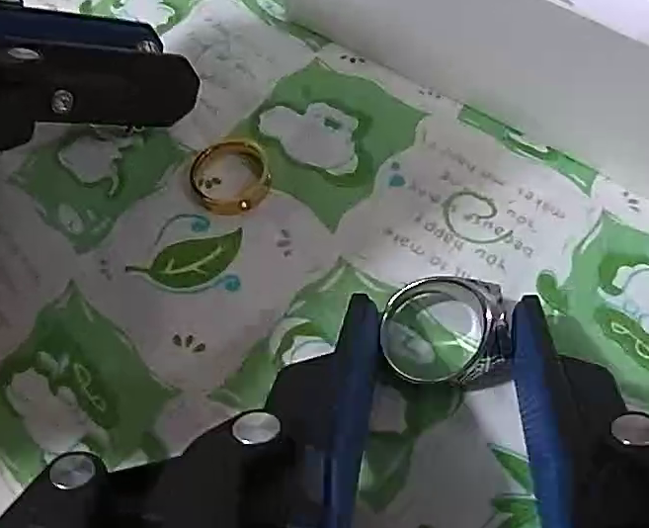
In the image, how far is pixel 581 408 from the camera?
0.256 feet

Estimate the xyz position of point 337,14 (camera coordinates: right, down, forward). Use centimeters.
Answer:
(0.2, -7.5, 17.2)

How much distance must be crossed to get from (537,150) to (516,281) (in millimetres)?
42

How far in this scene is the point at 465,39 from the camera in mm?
145

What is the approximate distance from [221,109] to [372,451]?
0.10 meters

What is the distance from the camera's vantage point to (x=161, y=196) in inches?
6.16

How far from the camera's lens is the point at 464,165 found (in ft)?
0.50

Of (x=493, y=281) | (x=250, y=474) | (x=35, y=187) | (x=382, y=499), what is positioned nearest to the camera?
(x=250, y=474)

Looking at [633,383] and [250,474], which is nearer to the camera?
[250,474]

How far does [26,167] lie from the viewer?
16.5 centimetres

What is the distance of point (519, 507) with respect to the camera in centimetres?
11.0

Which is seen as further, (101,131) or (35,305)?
(101,131)

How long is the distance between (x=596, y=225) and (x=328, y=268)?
0.07m

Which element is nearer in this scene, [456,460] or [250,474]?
[250,474]

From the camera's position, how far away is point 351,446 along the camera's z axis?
8.3cm

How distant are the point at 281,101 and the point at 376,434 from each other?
9.7cm

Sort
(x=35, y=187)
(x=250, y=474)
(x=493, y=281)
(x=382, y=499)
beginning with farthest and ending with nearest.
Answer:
(x=35, y=187), (x=493, y=281), (x=382, y=499), (x=250, y=474)

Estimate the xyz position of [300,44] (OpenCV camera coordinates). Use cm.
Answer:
(-0.9, -6.8, 18.3)

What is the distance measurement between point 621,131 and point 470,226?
0.04 meters

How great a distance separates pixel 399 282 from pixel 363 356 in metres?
0.04

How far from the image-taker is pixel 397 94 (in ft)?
0.55

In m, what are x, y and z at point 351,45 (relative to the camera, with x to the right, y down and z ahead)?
(0.007, -0.067, 0.179)

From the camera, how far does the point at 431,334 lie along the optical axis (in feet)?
0.43
